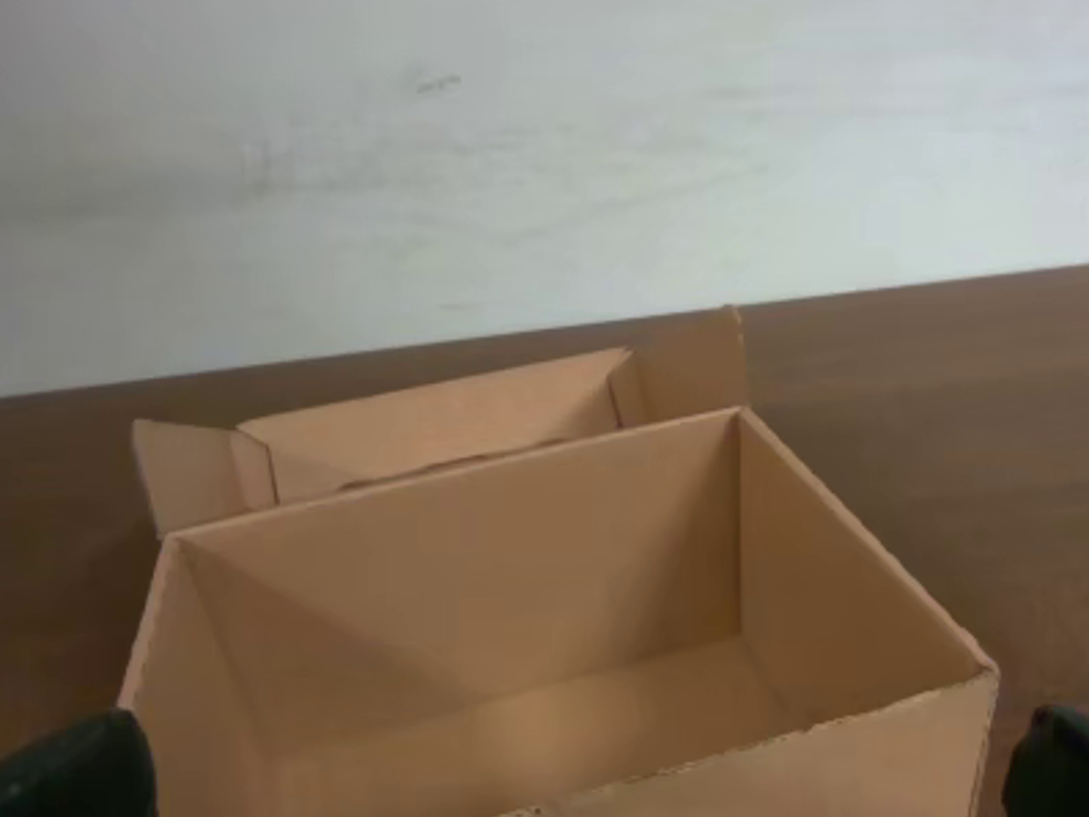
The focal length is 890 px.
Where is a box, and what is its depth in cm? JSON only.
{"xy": [552, 684], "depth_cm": 33.5}
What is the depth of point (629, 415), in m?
0.434
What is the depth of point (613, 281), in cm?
62.0
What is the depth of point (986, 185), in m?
0.608
